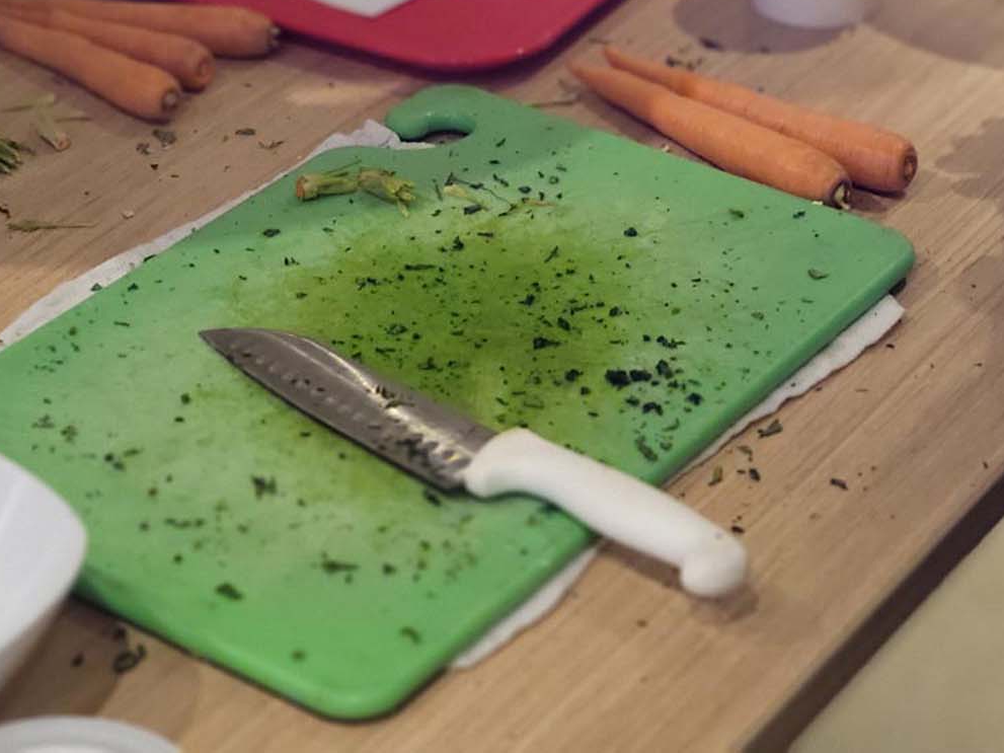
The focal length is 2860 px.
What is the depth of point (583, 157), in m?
1.667
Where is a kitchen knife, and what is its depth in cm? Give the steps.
Position in the image: (482, 452)
Opposite edges: (204, 333), (742, 567)
Apparent size = √((742 - 204)² + (567 - 333)²) = 587 px
True size ≈ 28.9 cm
Depth = focal length × true size / apparent size = 2860 × 28.9 / 587 = 140.8 cm
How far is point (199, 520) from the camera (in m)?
1.410
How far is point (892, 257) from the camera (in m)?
1.559
